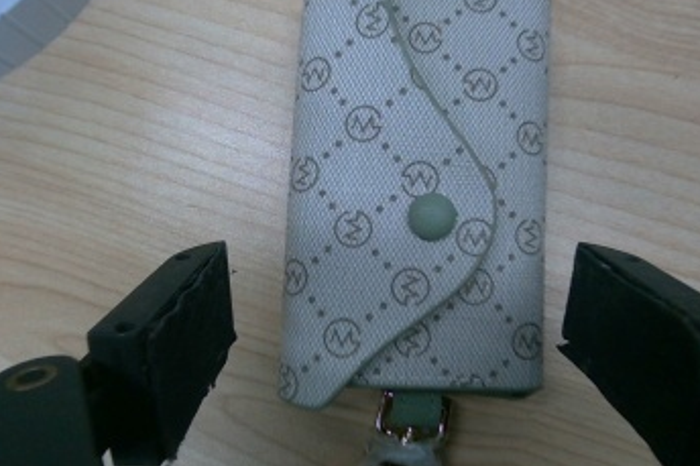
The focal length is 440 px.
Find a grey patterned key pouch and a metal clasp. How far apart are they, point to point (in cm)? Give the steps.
Grey patterned key pouch: pixel (418, 198), depth ≈ 9.8 cm
Metal clasp: pixel (407, 432), depth ≈ 10.9 cm
Gap in the image plane ≈ 5.7 cm
Depth gap = 10.9 - 9.8 = 1.1 cm
Straight-line distance = √(gap in the image plane² + depth gap²) = √(5.7² + 1.1²) = 5.8 cm
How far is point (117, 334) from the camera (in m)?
0.059
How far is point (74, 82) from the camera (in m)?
0.127
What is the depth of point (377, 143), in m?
0.101
